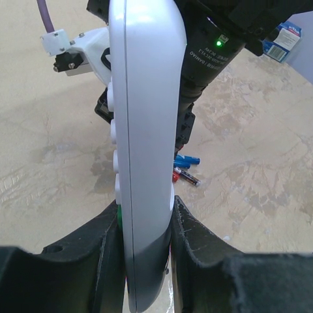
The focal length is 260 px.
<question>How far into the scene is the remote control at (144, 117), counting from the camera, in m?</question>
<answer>0.072 metres.</answer>
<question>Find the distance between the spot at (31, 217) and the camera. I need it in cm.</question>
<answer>Roughly 28.7 centimetres from the viewpoint.</answer>
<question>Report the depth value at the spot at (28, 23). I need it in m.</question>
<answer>Around 0.457 metres.</answer>
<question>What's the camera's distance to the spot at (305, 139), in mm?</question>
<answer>Close to 510 millimetres.</answer>
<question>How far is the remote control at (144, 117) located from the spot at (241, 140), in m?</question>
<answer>Somewhere around 0.413 metres.</answer>
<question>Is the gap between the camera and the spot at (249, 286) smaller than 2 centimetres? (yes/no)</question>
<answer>no</answer>
